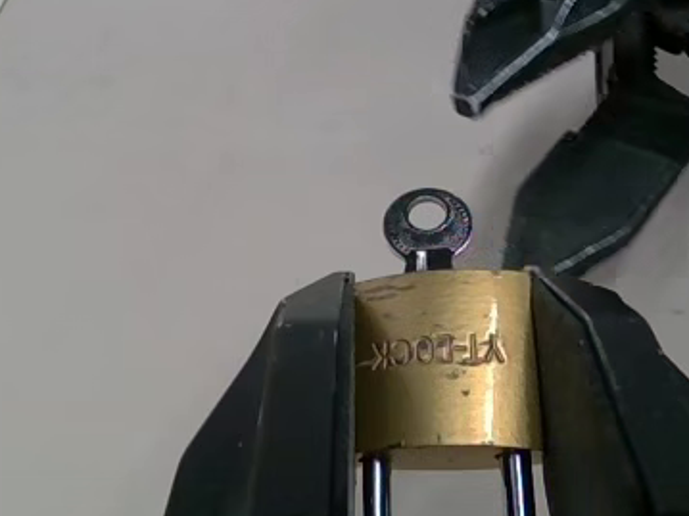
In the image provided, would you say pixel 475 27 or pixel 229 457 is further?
pixel 475 27

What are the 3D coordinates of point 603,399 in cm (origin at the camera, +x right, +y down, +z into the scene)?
(2.3, 1.3, 6.7)

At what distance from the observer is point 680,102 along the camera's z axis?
0.173m

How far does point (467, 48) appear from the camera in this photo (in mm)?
120

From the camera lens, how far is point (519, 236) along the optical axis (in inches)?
6.25

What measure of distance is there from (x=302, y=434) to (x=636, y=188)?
12.0cm

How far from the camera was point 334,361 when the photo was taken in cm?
7.4

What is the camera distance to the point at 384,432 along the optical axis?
88mm

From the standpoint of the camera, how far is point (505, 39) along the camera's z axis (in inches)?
4.65

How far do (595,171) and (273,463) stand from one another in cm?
12.5

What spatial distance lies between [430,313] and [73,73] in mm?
289

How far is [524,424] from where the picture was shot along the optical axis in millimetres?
87

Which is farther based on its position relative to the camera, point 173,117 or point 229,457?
point 173,117

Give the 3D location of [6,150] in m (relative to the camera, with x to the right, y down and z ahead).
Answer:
(-0.135, -0.043, 0.307)

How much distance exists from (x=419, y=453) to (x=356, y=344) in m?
0.015

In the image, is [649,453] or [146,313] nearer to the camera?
[649,453]

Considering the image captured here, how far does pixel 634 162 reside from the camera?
0.544 feet

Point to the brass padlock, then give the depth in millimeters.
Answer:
(440,369), 89 millimeters
